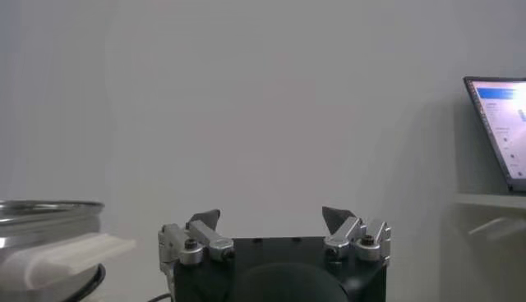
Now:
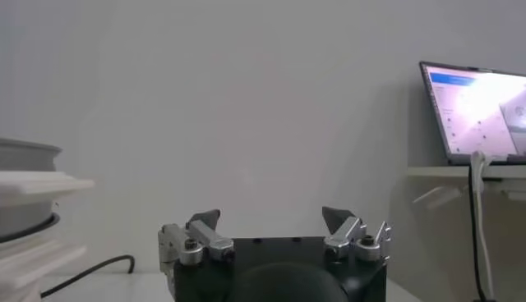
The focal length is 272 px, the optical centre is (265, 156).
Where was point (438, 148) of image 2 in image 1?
[495, 172]
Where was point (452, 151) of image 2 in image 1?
[512, 175]
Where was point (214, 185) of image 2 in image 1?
[249, 219]
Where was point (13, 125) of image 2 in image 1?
[65, 167]
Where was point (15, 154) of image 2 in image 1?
[62, 221]
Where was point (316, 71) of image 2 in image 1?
[350, 96]
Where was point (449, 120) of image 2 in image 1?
[505, 140]
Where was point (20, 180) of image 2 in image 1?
[66, 255]
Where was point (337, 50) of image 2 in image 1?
[371, 72]
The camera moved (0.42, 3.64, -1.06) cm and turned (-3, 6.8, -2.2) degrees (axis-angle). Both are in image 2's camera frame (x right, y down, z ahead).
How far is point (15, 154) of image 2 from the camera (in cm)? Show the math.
Same point in image 1: (62, 221)
Lens distortion: small
Corrected for the turn = (62, 221) rotated by (3, -6.8, 2.2) degrees = (7, 203)
Disparity in y = 203 − 154 = 49 px
Pixels from centre = 203 − 156 = 47 px
Depth = (focal length × move down − pixels from centre × move ahead) ÷ disparity = (272 × 3.64 − 47 × (-1.06)) ÷ 49 = (990.08 − (-49.82)) ÷ 49 = 1039.9 ÷ 49 = 21.2 cm
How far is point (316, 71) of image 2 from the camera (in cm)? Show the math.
Same point in image 1: (350, 96)
Lens distortion: small
Corrected for the turn = (350, 96) rotated by (3, -6.8, 2.2) degrees = (319, 86)
Disparity in y = 86 − 71 = 15 px
Pixels from centre = 86 − 156 = -70 px
Depth = (focal length × move down − pixels from centre × move ahead) ÷ disparity = (272 × 3.64 − (-70) × (-1.06)) ÷ 15 = (990.08 − 74.2) ÷ 15 = 915.88 ÷ 15 = 61.1 cm
